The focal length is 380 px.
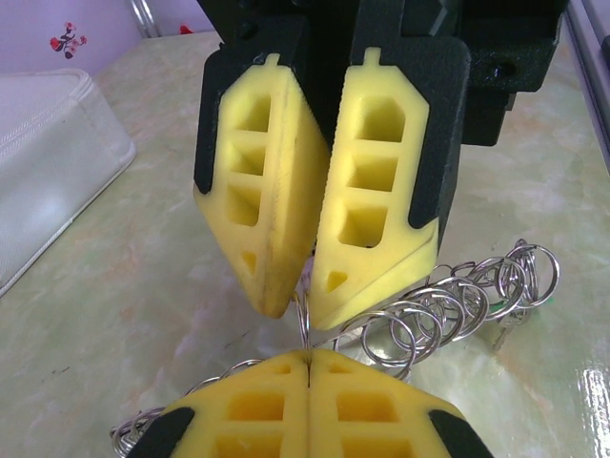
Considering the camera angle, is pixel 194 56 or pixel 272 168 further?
pixel 194 56

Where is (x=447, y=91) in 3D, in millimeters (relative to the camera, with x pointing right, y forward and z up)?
(29, 76, 28)

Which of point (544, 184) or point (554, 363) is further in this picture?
point (544, 184)

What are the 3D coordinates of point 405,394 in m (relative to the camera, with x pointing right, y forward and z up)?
(0.018, 0.069, -0.030)

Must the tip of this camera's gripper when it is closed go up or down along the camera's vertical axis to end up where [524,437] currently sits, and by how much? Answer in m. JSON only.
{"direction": "down", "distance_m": 0.065}

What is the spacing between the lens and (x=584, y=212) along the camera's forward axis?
9.71 inches

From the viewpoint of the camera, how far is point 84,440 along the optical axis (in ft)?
0.682

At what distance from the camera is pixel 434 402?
6.6 centimetres

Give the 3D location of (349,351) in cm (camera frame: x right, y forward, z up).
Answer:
(2.5, 21.0, -6.9)

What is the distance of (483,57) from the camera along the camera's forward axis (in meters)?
0.103

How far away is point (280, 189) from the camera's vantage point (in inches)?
3.74

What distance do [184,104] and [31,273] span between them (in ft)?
0.907

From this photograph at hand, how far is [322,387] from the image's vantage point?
0.071 m

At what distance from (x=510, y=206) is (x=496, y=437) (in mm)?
156

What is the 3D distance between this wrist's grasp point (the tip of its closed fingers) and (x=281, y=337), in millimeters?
139

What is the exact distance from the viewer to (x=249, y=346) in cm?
22.8

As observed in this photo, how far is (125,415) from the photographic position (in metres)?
0.213

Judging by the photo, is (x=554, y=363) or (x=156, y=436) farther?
(x=554, y=363)

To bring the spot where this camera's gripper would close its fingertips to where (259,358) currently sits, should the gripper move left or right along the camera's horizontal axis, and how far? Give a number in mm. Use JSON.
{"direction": "left", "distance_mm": 28}

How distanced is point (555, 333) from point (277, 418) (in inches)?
7.38

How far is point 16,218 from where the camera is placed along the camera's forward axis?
0.304 metres

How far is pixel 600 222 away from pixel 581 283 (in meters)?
0.054

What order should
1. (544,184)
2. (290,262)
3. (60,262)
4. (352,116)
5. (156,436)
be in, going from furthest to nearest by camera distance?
(60,262)
(544,184)
(290,262)
(352,116)
(156,436)

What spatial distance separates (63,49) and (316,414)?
764mm

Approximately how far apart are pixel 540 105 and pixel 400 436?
373 millimetres

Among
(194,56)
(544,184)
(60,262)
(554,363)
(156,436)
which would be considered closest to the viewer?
(156,436)

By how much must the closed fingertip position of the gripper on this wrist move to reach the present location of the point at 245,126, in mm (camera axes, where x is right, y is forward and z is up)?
(-17, 7, 58)
